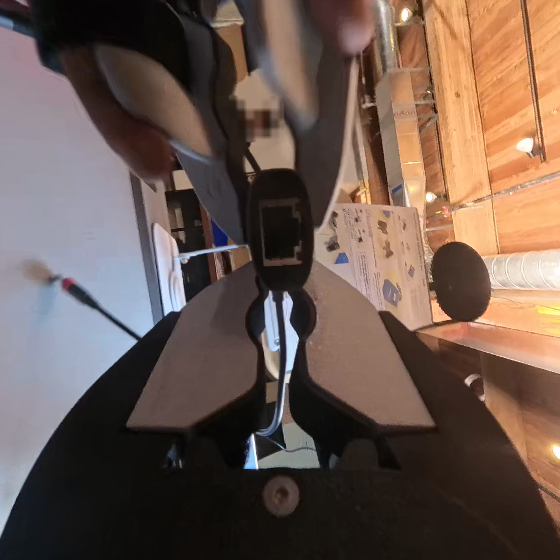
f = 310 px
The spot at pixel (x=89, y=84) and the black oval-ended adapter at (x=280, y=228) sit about 7.0 centimeters from each other.
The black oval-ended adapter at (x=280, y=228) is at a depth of 9.0 centimeters.
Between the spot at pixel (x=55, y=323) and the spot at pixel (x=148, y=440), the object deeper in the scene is the spot at pixel (x=55, y=323).
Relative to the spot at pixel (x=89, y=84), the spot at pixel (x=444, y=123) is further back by 301.7 centimeters.
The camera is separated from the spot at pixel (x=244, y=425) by 7.2 centimeters.
